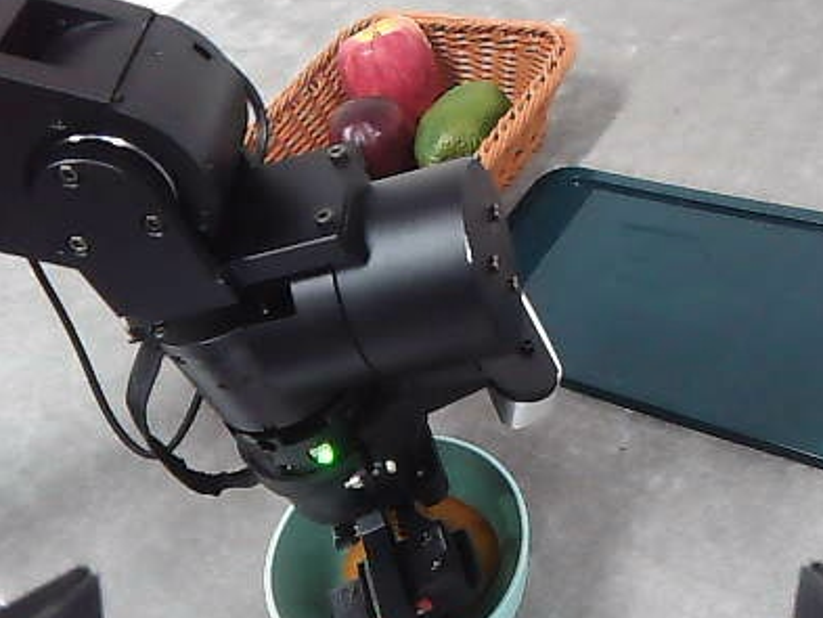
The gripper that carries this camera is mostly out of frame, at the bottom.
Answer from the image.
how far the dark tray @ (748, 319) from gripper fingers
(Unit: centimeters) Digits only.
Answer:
42.3
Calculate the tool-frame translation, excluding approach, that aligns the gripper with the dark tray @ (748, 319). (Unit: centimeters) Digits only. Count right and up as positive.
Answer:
(16.2, -8.8)
